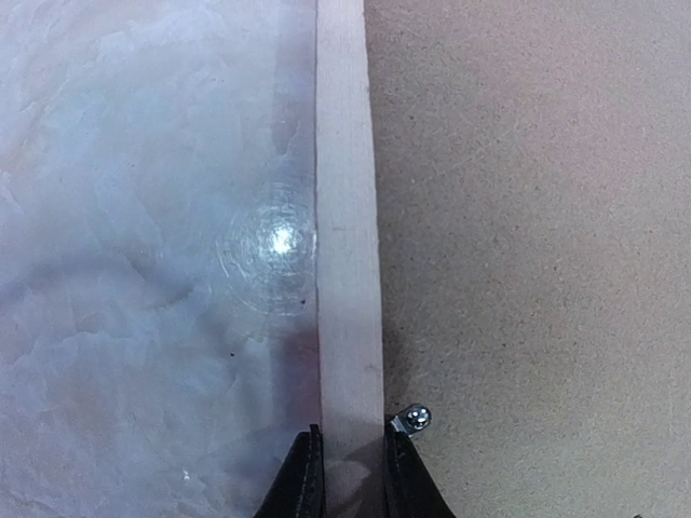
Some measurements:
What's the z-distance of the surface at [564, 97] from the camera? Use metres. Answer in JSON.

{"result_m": 0.130}

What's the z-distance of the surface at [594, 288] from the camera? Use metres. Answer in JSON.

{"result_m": 0.117}

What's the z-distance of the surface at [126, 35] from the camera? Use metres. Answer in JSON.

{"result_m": 0.117}

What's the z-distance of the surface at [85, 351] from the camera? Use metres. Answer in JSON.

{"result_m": 0.101}

